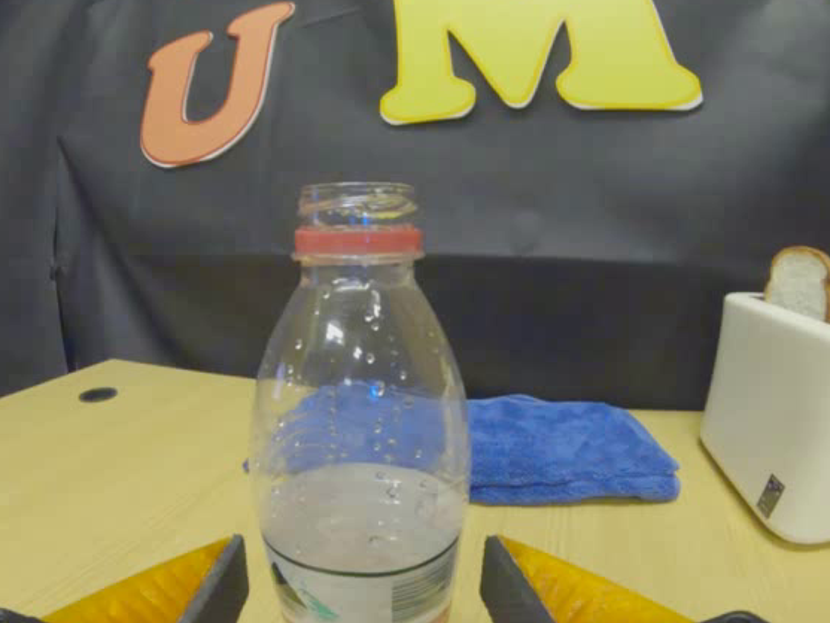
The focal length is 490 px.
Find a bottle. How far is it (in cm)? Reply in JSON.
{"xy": [356, 447], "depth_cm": 11.6}
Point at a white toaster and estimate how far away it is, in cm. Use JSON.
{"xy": [780, 376], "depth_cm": 25.5}
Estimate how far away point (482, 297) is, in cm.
55.8
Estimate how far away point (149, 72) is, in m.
0.625
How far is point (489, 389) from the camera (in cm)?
58.9
